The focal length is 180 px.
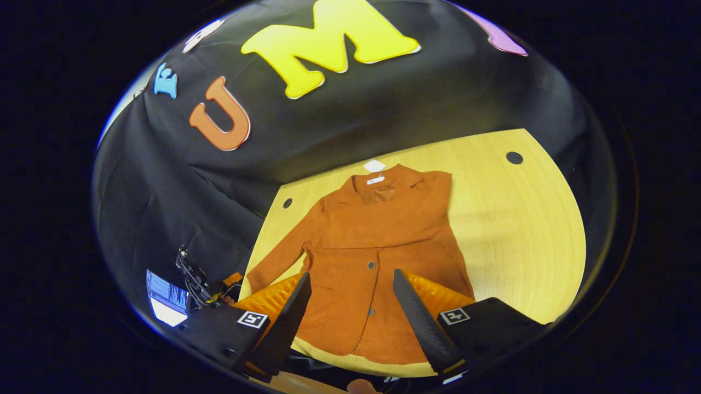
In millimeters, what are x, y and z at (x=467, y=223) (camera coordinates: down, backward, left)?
(55, -322, -256)

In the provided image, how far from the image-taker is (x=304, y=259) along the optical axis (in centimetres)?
47.2

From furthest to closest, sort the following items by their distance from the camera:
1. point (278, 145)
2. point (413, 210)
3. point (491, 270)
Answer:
1. point (278, 145)
2. point (413, 210)
3. point (491, 270)

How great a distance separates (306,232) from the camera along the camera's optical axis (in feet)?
1.777

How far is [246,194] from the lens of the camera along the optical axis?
82.6cm

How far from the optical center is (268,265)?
54.3cm

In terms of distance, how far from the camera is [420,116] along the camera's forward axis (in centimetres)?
41.5

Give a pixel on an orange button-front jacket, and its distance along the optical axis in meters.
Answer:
[378, 241], 0.393 meters

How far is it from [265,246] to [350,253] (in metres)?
0.410

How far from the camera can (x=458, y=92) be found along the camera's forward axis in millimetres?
306

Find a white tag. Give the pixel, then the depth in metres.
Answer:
(374, 165), 0.600 metres

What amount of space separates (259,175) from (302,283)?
0.748 m

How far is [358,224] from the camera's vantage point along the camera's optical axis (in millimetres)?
455

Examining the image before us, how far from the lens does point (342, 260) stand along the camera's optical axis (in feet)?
1.366

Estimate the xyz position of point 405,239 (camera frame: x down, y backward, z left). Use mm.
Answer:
(93, -360, -118)

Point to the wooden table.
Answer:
(520, 219)

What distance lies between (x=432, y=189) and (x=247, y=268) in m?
0.762

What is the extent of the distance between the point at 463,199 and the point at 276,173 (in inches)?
27.83

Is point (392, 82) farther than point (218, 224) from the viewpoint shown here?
No
